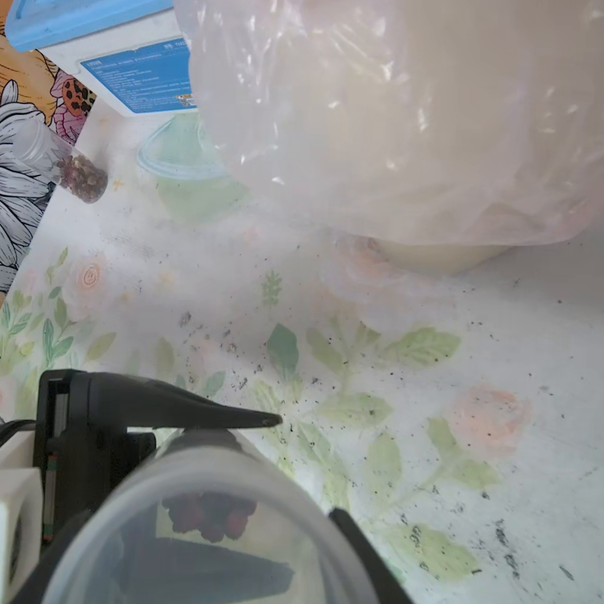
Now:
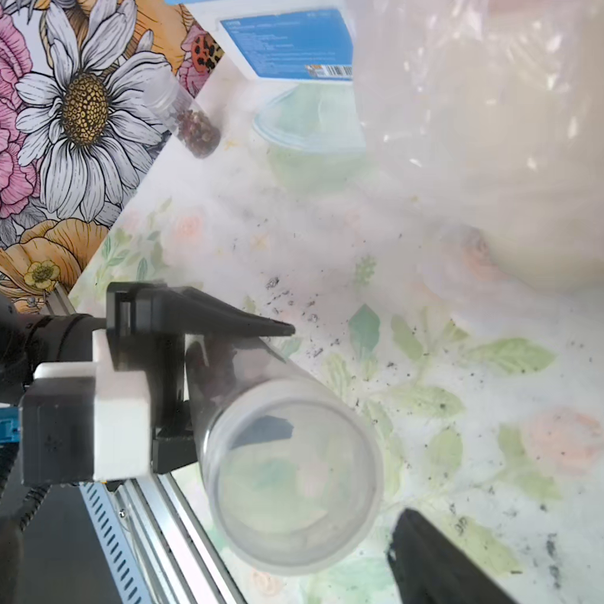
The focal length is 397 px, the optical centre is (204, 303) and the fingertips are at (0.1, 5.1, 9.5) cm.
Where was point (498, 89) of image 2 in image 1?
[337, 88]
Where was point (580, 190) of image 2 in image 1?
[444, 183]
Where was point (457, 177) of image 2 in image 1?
[322, 189]
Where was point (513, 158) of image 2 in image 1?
[372, 161]
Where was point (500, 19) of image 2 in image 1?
[320, 10]
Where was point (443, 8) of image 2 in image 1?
[260, 6]
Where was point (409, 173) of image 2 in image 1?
[277, 192]
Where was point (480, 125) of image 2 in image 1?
[330, 131]
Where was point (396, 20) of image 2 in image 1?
[218, 28]
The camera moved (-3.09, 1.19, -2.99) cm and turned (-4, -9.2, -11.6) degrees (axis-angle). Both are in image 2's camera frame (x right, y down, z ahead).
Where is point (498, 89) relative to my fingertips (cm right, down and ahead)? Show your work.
Same point in image 1: (337, 88)
Lens distortion: small, but non-square pixels can throw off triangulation
Estimated depth ≈ 13.5 cm
Right of the camera ≈ 10.0 cm
Down from the camera ≈ -6.8 cm
Offset = (right, down, depth) - fingertips = (10.0, -6.8, 13.5) - (0.1, 5.1, 9.5) = (9.9, -11.9, 4.0) cm
Between the fingers? no
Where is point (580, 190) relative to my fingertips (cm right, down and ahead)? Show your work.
Same point in image 1: (444, 183)
Lens distortion: small
Corrected for the turn = (444, 183) rotated by (4, 9.2, 11.6) degrees = (574, 201)
Disparity in y = 201 - 190 = 11 px
Pixels from centre = 201 - 303 = -102 px
Depth = (focal length * move down - pixels from centre * move ahead) / disparity = (397 * 1.19 - (-102) * (-2.99)) / 11 = (472.43 - 304.98) / 11 = 167.45 / 11 = 15.2 cm
Right of the camera ≈ 14.4 cm
Down from the camera ≈ -4.1 cm
Offset = (right, down, depth) - fingertips = (14.4, -4.1, 15.2) - (0.1, 5.1, 9.5) = (14.3, -9.2, 5.7) cm
Between the fingers? no
